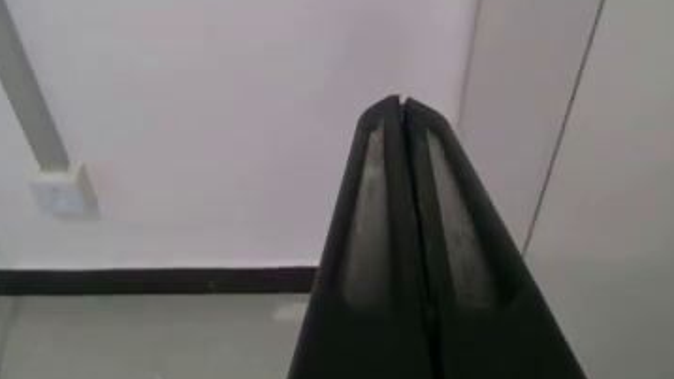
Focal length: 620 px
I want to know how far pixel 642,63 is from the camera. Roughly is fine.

Depth: 14 in.

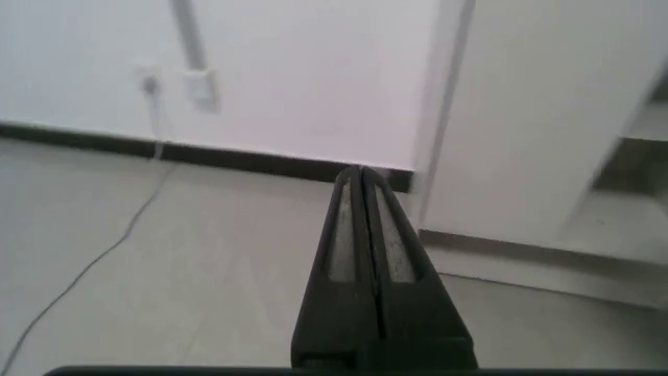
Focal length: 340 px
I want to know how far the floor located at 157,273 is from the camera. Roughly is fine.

Depth: 26 in.

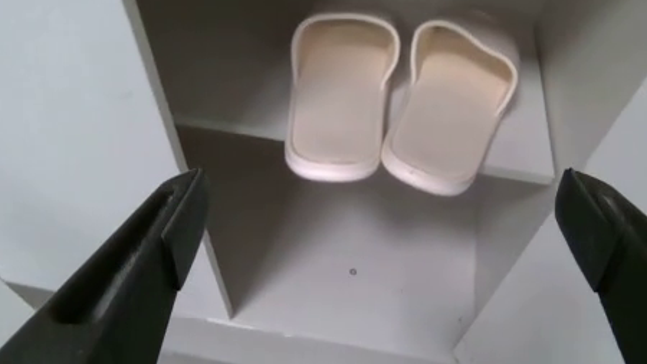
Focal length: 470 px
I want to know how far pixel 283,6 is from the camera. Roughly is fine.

Depth: 16 in.

